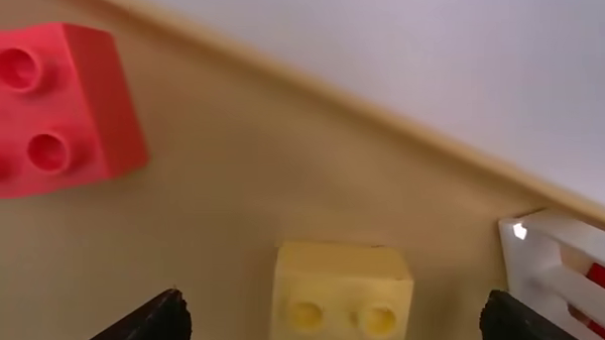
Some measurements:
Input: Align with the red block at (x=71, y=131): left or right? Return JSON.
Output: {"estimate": "left"}
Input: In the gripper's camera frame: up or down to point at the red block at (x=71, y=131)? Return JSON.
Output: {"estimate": "up"}
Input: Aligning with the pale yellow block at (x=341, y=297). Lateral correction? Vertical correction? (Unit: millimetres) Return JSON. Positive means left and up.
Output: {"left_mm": -2, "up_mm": 6}
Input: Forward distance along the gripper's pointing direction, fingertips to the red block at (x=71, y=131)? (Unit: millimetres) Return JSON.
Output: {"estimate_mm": 6}
